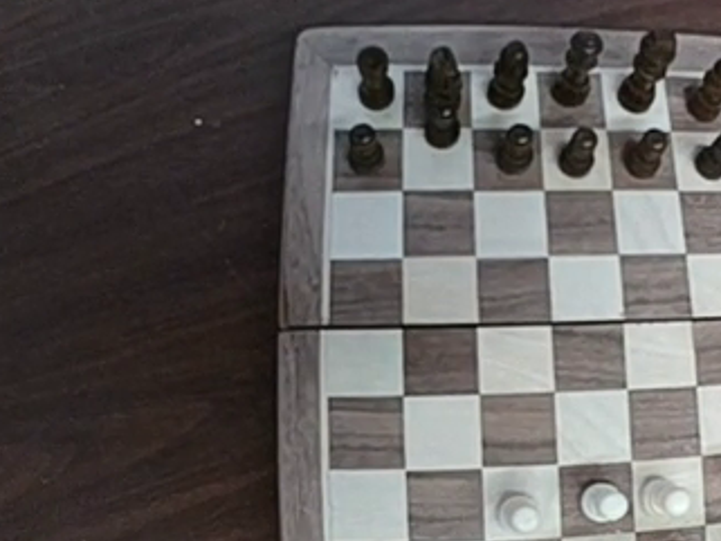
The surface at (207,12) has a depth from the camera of 39.0 centimetres.
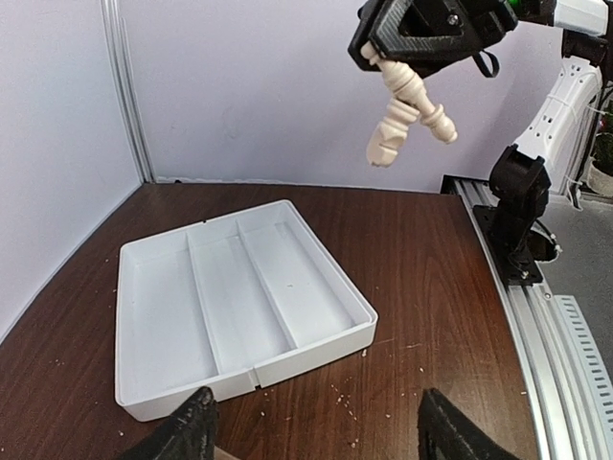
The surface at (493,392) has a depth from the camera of 27.5 centimetres.
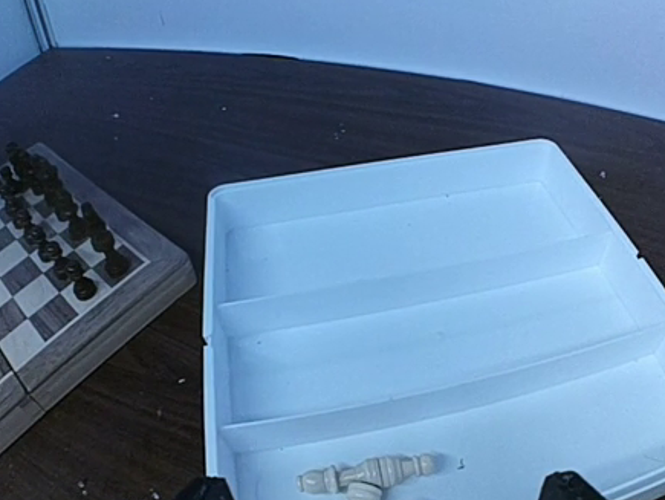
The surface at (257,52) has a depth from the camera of 64.5 centimetres.
